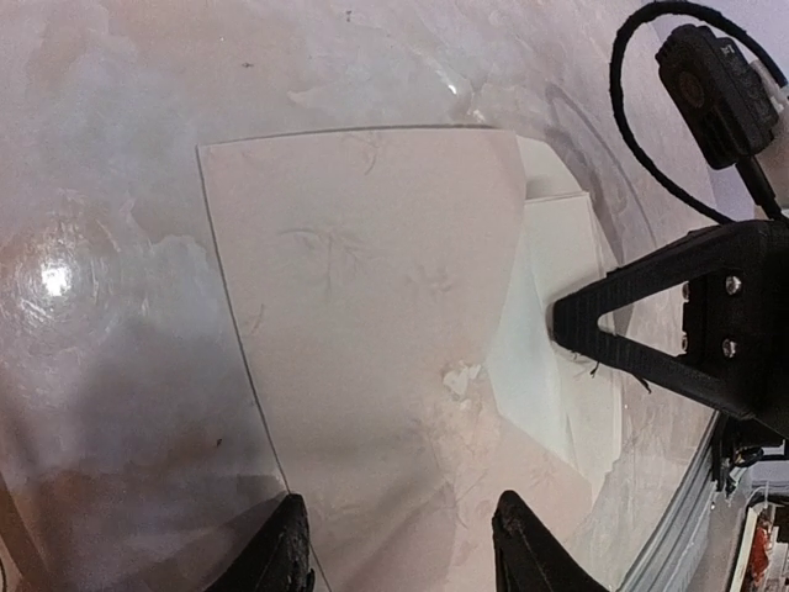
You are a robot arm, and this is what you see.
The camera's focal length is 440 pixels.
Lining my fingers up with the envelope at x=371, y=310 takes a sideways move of 0.7 centimetres to the left.
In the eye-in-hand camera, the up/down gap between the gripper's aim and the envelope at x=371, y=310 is 3.3 centimetres up.
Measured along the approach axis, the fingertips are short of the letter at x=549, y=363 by 6.2 centimetres.
